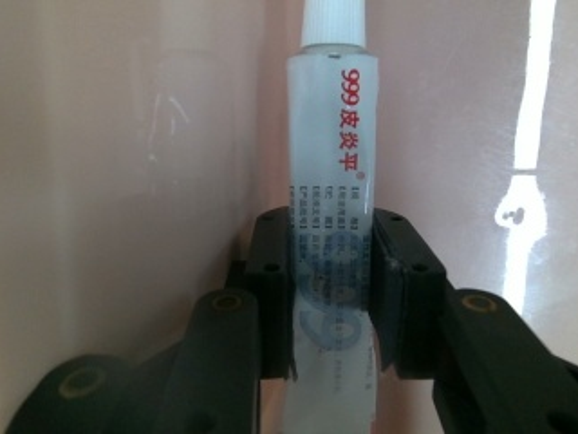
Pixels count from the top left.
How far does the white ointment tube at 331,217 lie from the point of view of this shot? 9.2 cm
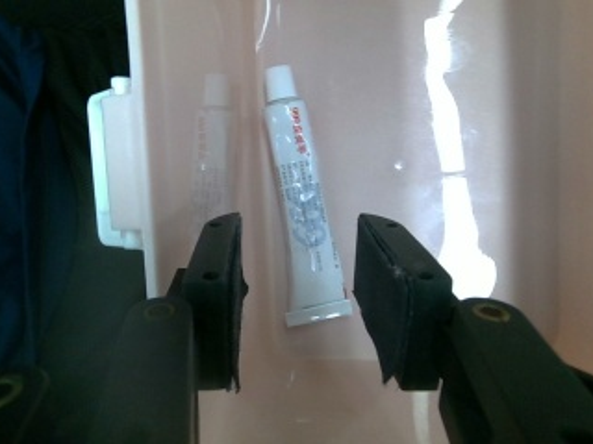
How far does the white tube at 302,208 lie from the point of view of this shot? 19.6 cm
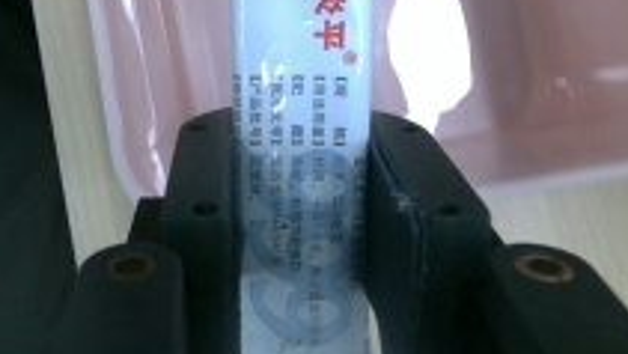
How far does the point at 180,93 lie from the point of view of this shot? 26.9 cm
